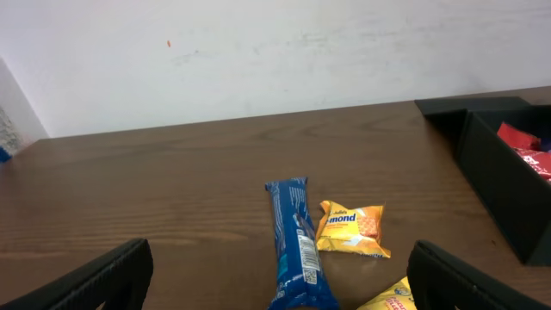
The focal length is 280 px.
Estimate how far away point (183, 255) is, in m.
0.31
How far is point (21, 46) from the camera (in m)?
0.55
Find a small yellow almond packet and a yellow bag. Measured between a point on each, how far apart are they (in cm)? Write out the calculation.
Small yellow almond packet: at (349, 229), depth ~ 27.8 cm
Yellow bag: at (397, 293), depth ~ 22.3 cm
Difference in the image plane ~ 4.5 cm
Depth difference = 27.8 - 22.3 = 5.5 cm
Distance = sqrt(difference in the image plane**2 + depth difference**2) = sqrt(4.5**2 + 5.5**2) = 7.1 cm
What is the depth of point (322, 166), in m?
0.42
